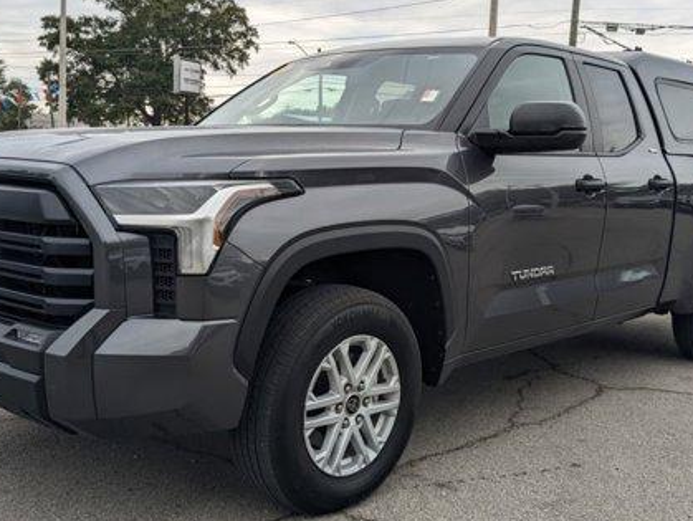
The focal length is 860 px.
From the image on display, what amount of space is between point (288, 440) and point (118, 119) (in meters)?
54.4

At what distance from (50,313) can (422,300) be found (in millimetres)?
1506

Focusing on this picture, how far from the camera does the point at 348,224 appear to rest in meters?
3.08

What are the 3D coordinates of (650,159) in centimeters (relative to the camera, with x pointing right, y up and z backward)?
(173, 57, -490)

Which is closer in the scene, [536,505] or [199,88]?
[536,505]

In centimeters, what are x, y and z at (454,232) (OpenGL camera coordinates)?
(43, 11, -349)

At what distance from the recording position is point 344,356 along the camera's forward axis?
3.13 meters

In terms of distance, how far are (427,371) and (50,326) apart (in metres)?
1.59

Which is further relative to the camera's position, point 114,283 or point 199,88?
point 199,88

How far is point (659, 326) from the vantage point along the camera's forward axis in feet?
22.9

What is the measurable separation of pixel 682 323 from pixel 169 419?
13.1 ft

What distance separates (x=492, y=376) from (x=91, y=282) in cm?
313

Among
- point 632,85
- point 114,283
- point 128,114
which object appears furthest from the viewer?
point 128,114

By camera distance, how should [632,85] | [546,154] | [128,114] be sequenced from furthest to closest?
[128,114] > [632,85] > [546,154]

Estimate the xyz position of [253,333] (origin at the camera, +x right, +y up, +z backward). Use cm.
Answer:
(-30, -24, -284)

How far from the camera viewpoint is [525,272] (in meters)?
3.92

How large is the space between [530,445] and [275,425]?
62.2 inches

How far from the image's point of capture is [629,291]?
4763 mm

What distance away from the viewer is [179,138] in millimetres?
2937

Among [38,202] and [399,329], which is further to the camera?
[399,329]

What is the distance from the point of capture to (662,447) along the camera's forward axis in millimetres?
4044

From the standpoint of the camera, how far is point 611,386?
513 cm

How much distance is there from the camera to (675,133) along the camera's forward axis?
5.30m
